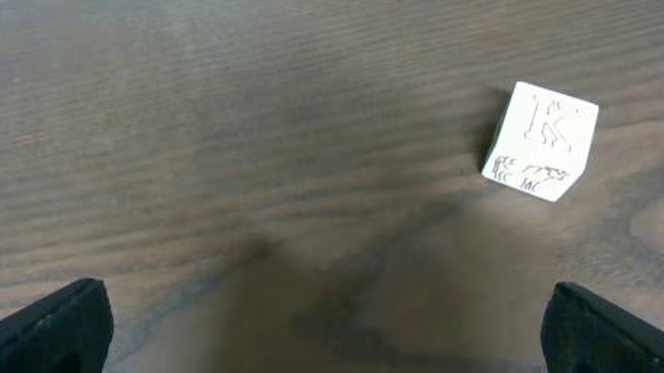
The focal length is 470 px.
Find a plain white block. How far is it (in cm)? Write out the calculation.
Position in the image: (542, 139)
Endpoints: (525, 191), (560, 94)
Size in pixels = sqrt((560 - 525)^2 + (191 - 94)^2) = 103 px
Real size: about 3.9 cm
Distance from the camera = focal length * real size / size in pixels = 470 * 3.9 / 103 = 17.8 cm
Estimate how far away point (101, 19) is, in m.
0.255
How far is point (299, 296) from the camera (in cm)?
17.9
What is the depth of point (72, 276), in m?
0.189
